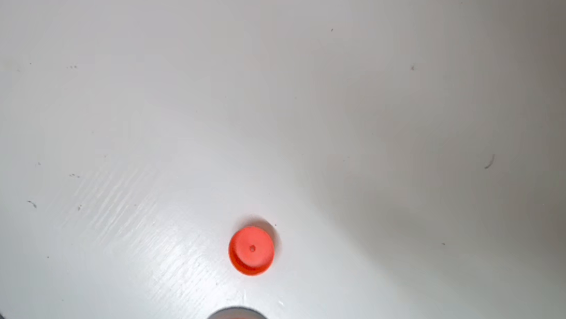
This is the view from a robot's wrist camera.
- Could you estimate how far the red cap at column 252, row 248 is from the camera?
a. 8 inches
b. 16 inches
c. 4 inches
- a.
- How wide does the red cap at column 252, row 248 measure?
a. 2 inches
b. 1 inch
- b.
